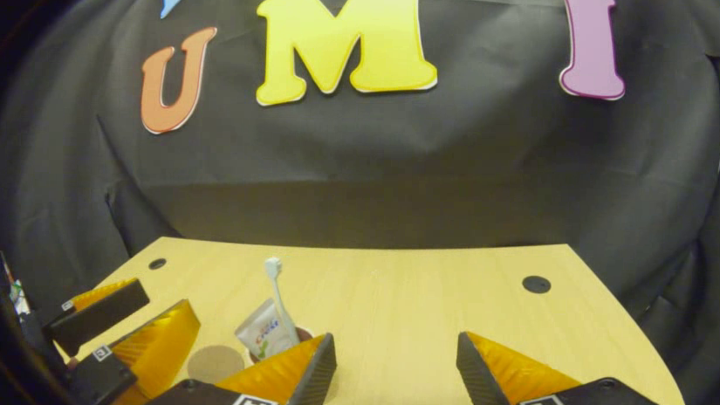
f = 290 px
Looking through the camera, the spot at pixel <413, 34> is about 15.3 in away.
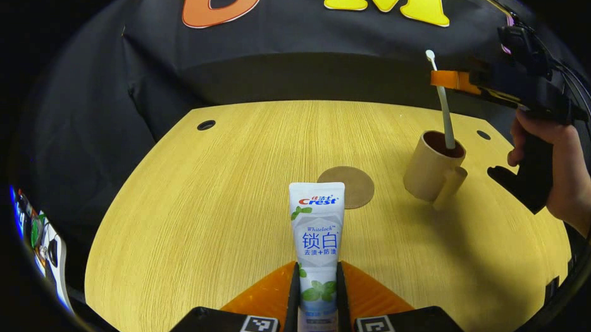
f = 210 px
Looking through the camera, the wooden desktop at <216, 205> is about 11.8 in away.
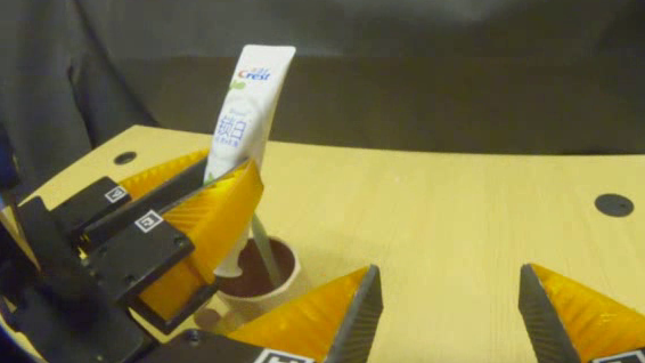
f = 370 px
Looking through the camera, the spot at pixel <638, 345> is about 2.6 in away.
